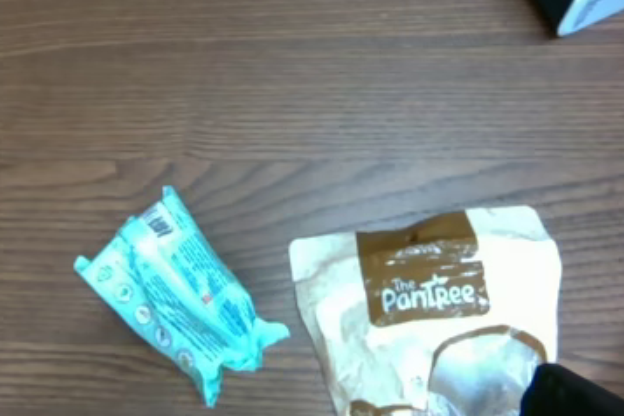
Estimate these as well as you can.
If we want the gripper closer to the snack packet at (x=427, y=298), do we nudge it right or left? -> right
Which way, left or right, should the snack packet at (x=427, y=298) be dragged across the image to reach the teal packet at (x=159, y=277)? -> left
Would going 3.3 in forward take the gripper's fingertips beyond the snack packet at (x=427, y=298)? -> nope
